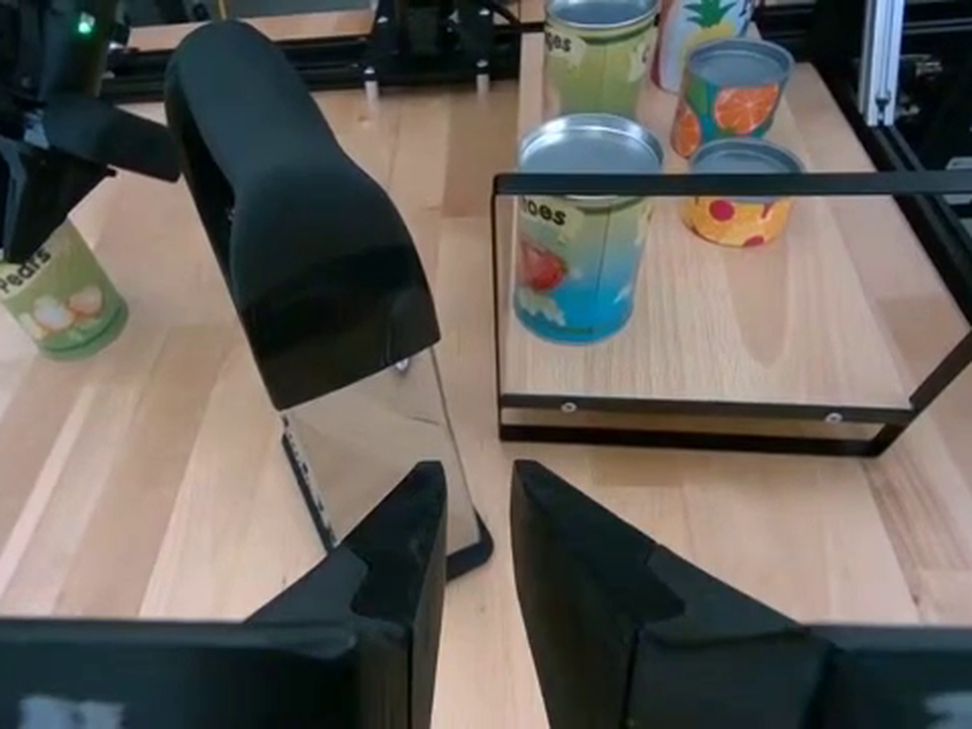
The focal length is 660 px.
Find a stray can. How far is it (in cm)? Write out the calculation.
Pixel: (606, 73)
Opposite edges: (545, 58), (649, 58)
Size in the image = 649 - 545 = 104 px
Physical size ≈ 6.2 cm
Depth = focal length × physical size / size in the image = 660 × 6.2 / 104 = 39.3 cm
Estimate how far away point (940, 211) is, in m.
0.455
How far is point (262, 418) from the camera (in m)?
0.404
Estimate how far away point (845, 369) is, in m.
0.331
